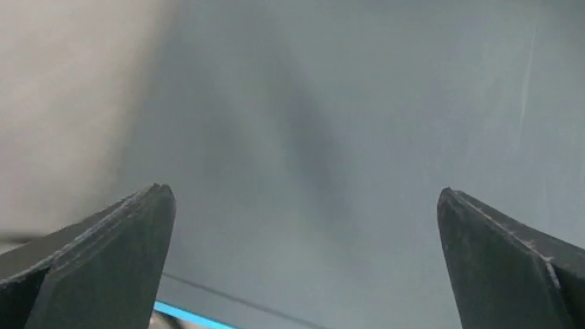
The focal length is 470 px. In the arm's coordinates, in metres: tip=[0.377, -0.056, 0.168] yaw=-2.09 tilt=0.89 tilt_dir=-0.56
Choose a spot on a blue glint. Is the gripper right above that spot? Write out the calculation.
Blue glint: at (174, 311)
Where the gripper would land: (296, 172)
Error right in the image ≈ -0.073 m
Error up in the image ≈ -0.081 m
Image right, in the arm's axes = (cos(yaw), sin(yaw)) = (cos(-2.09), sin(-2.09)) = (-0.496, -0.868)
Image up, in the arm's axes = (-sin(yaw), cos(yaw)) = (0.868, -0.496)
Move = error right × image right + error up × image up = -0.073 × (-0.496, -0.868) + (-0.081) × (0.868, -0.496) = (-0.034, 0.104) m
Target = tip + move = (0.377, -0.056) + (-0.034, 0.104) = (0.343, 0.048) m
Length of the move = √((-0.034)² + 0.104²) = 0.109 m
Lined up (within 0.02 m)? 0.109 ≥ 0.02, so no
